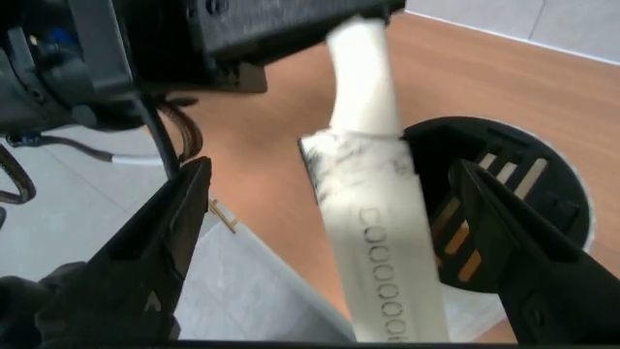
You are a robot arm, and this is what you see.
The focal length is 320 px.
Which one's further back, pixel (467, 138) or pixel (447, 79)?
Answer:
pixel (447, 79)
i need the depth for pixel (588, 15)
(in cm)
Answer:
51.1
Is pixel (599, 75) or pixel (526, 298) the nearer one?
Answer:
pixel (526, 298)
checking depth order, pixel (178, 181) or pixel (520, 184) nearer the camera?
Answer:
pixel (178, 181)
